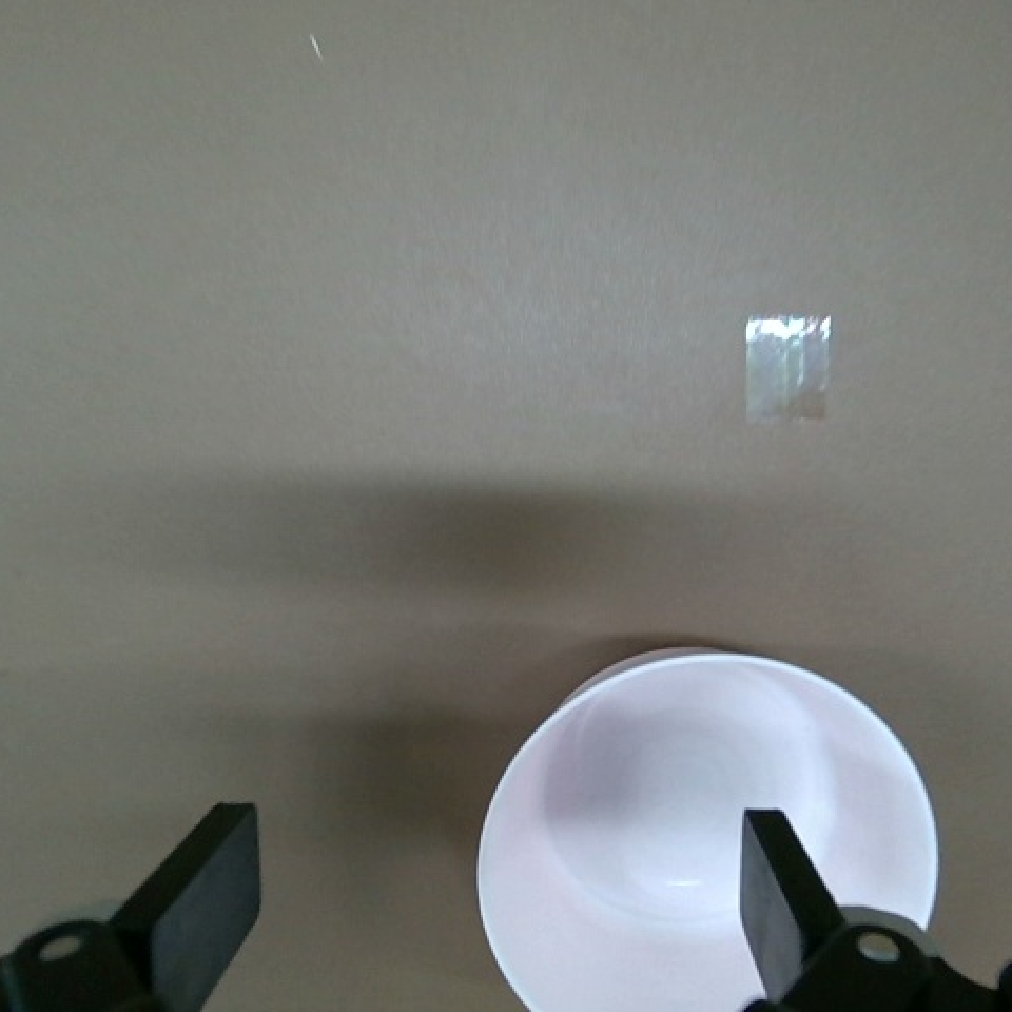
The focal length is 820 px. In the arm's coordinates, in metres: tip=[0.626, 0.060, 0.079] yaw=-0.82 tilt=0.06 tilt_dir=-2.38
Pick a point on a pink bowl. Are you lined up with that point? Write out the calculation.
Pink bowl: at (675, 812)
Spot straight below the gripper: (520, 677)
Offset right in the image ≈ 0.048 m
Offset up in the image ≈ -0.044 m
Image right, in the arm's axes = (cos(yaw), sin(yaw)) = (cos(-0.82), sin(-0.82)) = (0.682, -0.731)
Image up, in the arm's axes = (-sin(yaw), cos(yaw)) = (0.731, 0.682)
Move = offset right · image right + offset up · image up = 0.048 · (0.682, -0.731) + (-0.044) · (0.731, 0.682) = (0.001, -0.065) m
Goal = tip + move = (0.626, 0.060) + (0.001, -0.065) = (0.627, -0.005) m
Length of the move = √(0.001² + (-0.065)²) = 0.065 m
Lined up (within 0.02 m)? 0.065 ≥ 0.02, so no
